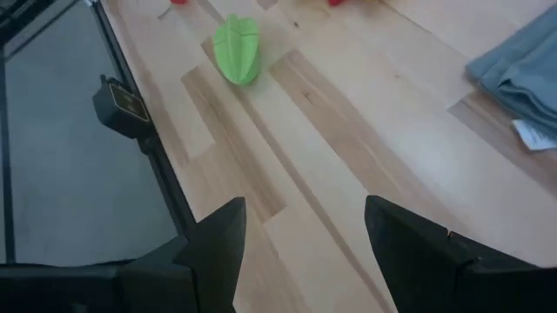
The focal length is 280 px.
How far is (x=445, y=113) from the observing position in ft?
0.73

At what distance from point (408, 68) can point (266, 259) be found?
0.672 ft

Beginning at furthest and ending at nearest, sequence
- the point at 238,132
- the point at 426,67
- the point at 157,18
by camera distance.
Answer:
the point at 157,18 > the point at 238,132 > the point at 426,67

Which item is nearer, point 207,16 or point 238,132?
point 238,132

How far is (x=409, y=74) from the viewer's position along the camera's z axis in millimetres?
246

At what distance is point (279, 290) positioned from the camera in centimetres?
22.0

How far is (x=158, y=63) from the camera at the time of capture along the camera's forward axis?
37.0 centimetres

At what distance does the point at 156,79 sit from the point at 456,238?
37.3 cm

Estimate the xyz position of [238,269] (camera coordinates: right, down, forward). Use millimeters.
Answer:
(-13, 36, 93)

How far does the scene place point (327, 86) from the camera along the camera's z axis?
270 millimetres

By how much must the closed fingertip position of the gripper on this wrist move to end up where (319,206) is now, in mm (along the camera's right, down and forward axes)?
(22, 21, 124)

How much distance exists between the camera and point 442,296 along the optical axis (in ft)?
0.21

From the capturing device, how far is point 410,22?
263 mm

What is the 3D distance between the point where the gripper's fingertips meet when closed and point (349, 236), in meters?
0.12

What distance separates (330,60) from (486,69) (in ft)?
0.42

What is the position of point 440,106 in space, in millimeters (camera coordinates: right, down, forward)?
(130, -42, 227)

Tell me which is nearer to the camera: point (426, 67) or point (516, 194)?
point (516, 194)

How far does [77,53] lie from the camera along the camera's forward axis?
0.45 m

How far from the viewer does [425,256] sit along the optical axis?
2.72 inches

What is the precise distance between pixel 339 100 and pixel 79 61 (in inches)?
16.73

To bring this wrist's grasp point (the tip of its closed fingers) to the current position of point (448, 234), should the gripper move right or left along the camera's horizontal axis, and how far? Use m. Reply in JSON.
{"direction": "right", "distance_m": 0.033}

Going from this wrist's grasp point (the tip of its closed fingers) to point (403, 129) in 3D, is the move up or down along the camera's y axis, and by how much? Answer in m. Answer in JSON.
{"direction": "up", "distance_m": 0.042}

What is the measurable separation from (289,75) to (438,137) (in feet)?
0.49

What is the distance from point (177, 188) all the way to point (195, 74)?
14.0 centimetres

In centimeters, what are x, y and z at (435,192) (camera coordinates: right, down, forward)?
(11.4, 2.5, 20.7)

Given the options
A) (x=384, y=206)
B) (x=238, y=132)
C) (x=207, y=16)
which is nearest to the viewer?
(x=384, y=206)

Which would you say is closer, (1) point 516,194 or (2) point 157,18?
(1) point 516,194
